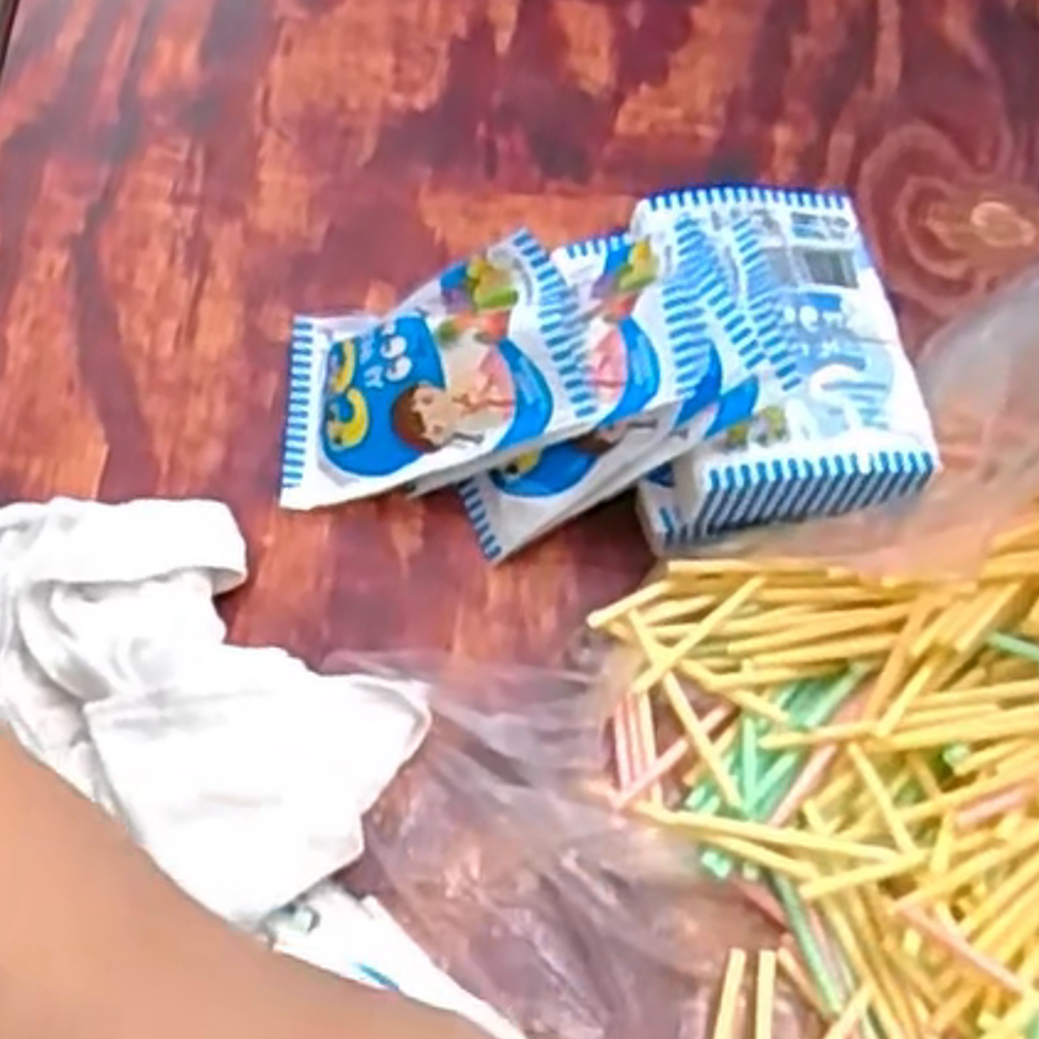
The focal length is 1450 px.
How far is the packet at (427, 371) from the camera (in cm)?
43.7
